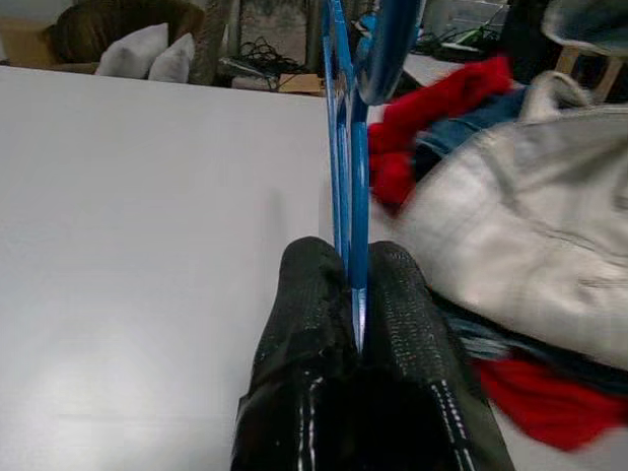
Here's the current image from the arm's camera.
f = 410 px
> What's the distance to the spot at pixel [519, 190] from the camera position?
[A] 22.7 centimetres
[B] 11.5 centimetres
[A]
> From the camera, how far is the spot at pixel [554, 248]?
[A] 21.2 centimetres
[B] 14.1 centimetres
[A]
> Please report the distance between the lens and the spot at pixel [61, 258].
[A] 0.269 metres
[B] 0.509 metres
[A]
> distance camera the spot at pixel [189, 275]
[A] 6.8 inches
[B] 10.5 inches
[B]
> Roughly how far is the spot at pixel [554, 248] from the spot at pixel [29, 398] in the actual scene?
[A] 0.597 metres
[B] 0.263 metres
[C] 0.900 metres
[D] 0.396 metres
[B]
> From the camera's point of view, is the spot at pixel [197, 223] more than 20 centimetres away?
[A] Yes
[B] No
[A]
